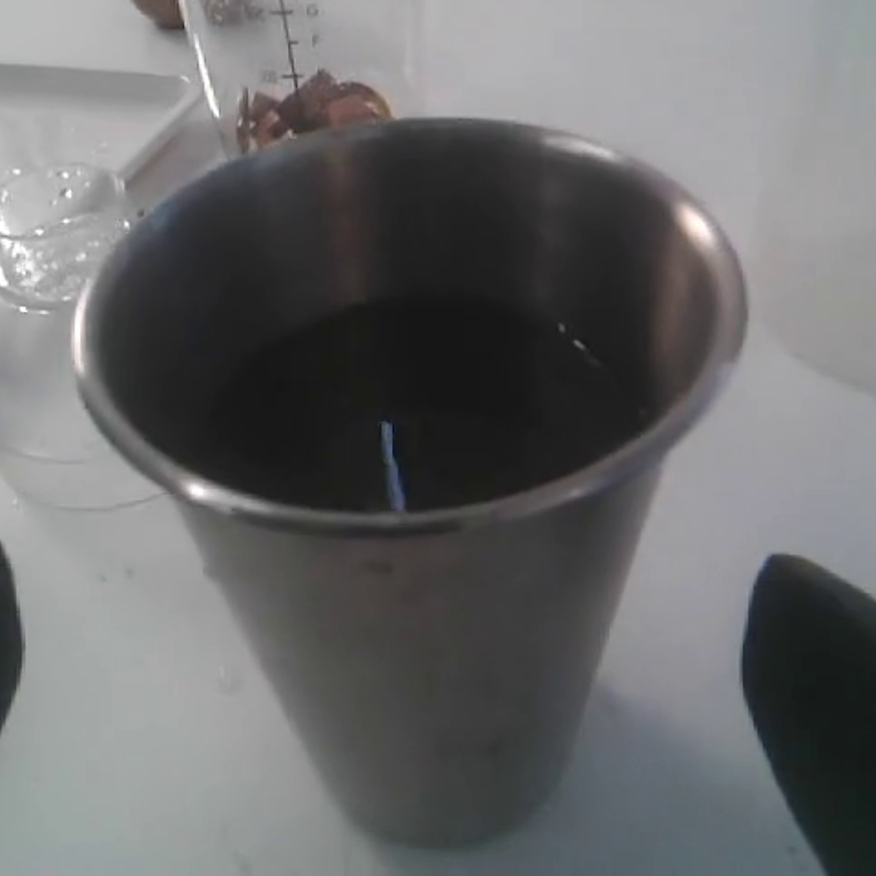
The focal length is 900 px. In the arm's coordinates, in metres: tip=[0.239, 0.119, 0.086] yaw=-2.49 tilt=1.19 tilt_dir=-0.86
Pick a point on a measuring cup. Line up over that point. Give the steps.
Measuring cup: pixel (291, 68)
Spot straight below the gripper: (387, 652)
Error right in the picture ~ -0.033 m
Error up in the picture ~ 0.232 m
Picture right, in the arm's axes = (cos(yaw), sin(yaw)) = (cos(-2.49), sin(-2.49)) = (-0.795, -0.606)
Picture up, in the arm's axes = (-sin(yaw), cos(yaw)) = (0.606, -0.795)
Move = error right * picture right + error up * picture up = -0.033 * (-0.795, -0.606) + 0.232 * (0.606, -0.795) = (0.167, -0.164) m
New position = tip + move = (0.239, 0.119) + (0.167, -0.164) = (0.406, -0.045) m
Distance to move = sqrt(0.167**2 + (-0.164)**2) = 0.234 m
Lined up already (within 0.02 m)? 0.234 >= 0.02, so no
